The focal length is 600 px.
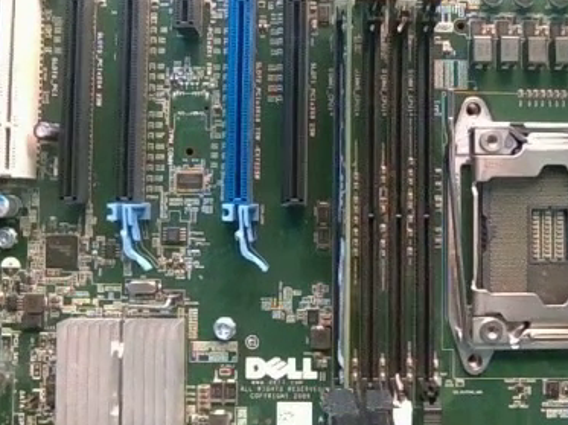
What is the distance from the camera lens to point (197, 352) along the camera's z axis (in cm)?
23.0

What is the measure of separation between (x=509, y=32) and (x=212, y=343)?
0.536 feet

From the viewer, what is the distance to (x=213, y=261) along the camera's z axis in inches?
9.03

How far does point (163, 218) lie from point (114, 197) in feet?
0.066

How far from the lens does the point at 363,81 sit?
0.223 m

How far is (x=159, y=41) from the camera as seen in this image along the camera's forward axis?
0.756ft

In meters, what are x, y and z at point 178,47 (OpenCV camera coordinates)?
(-0.040, -0.063, 0.230)

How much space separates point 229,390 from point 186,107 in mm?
107

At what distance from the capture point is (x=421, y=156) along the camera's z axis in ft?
0.728

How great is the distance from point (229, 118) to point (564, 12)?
135 millimetres

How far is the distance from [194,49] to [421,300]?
128 mm

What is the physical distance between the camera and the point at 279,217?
22.8 centimetres

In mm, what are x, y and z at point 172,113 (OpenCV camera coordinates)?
(-42, -38, 230)

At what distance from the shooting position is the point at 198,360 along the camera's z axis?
230 millimetres

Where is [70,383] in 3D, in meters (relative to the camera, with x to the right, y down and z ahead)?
(-0.075, 0.060, 0.223)

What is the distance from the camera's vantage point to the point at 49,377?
234 mm

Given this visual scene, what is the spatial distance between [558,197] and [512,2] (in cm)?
7.7

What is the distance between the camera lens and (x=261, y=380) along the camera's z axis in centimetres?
22.9
